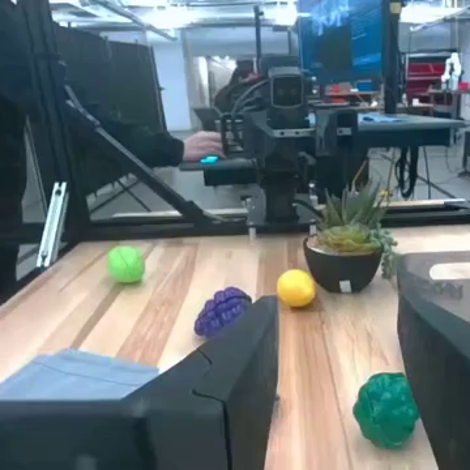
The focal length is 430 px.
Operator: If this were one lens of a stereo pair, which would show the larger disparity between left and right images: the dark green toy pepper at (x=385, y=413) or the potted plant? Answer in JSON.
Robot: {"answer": "the dark green toy pepper"}
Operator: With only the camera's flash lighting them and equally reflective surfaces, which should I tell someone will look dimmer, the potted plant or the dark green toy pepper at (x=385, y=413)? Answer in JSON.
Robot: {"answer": "the potted plant"}
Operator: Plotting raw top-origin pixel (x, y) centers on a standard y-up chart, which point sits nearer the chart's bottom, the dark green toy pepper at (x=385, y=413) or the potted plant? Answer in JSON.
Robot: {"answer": "the potted plant"}
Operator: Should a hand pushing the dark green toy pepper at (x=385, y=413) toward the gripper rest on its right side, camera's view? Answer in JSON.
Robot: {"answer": "yes"}
